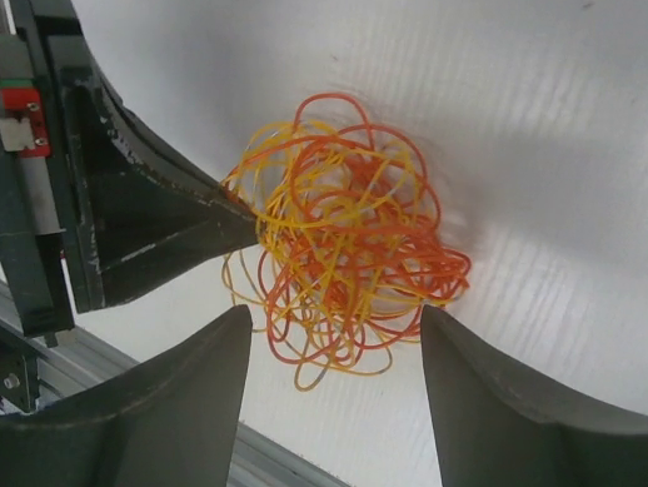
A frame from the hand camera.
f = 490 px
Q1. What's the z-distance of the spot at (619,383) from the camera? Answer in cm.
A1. 19.0

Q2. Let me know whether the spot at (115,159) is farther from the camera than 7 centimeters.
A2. yes

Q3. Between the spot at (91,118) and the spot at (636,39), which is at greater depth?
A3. spot at (636,39)

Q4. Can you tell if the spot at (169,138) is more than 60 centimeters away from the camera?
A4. no

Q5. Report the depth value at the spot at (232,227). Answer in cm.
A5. 21.7

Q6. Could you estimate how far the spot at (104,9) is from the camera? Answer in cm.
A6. 27.6

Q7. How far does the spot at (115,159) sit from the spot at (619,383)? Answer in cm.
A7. 20.5

